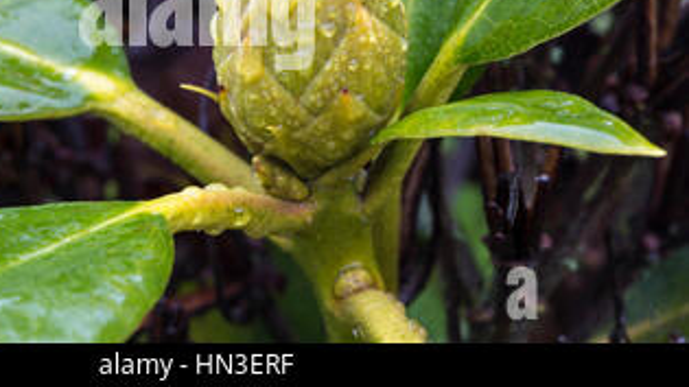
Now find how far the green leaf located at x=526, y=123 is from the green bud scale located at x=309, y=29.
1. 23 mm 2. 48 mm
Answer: 1.
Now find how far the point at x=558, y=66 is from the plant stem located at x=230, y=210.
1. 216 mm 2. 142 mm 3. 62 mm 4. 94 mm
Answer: 3.
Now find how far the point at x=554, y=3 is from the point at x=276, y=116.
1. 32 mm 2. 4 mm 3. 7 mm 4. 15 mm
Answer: 1.
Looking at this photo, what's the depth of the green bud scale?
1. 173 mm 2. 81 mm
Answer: 1.
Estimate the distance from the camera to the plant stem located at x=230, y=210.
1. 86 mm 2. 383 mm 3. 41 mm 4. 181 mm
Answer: 4.
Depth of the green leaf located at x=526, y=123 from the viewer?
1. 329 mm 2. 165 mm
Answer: 2.
